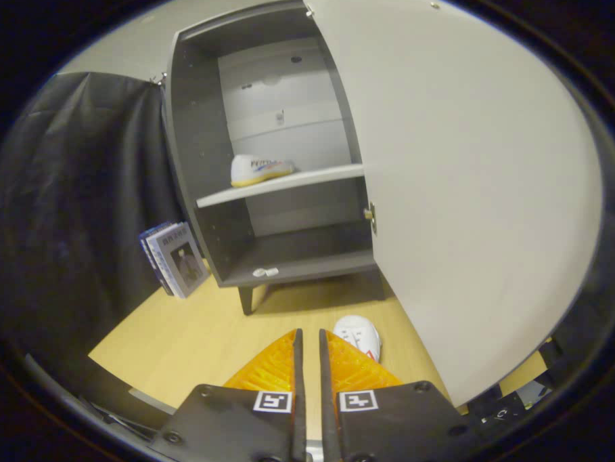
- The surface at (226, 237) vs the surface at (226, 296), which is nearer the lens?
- the surface at (226, 237)
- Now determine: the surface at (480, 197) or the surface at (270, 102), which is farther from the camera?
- the surface at (270, 102)
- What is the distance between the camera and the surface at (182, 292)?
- 63.9 cm
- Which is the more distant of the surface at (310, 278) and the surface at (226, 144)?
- the surface at (226, 144)
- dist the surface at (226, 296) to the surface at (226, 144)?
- 51.9 cm
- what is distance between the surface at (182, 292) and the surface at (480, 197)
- 79.7 cm
